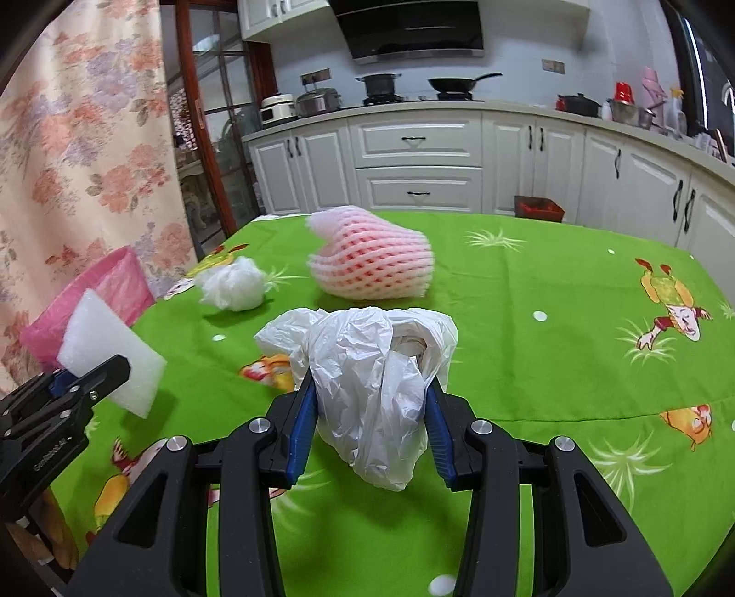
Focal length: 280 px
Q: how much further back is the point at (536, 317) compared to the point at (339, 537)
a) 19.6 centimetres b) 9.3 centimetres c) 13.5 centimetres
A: b) 9.3 centimetres
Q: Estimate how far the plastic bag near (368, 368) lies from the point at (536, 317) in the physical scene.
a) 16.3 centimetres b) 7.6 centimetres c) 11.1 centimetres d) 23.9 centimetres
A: a) 16.3 centimetres
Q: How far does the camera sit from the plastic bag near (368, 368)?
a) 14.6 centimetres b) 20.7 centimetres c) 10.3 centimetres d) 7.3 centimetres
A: c) 10.3 centimetres
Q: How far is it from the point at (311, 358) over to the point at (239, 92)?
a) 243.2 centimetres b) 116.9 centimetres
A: a) 243.2 centimetres
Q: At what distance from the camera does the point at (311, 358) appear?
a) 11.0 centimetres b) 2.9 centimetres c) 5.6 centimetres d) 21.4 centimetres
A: a) 11.0 centimetres
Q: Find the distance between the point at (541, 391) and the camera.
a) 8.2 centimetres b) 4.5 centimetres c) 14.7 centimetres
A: c) 14.7 centimetres
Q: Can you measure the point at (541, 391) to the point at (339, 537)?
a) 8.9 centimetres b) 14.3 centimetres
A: b) 14.3 centimetres
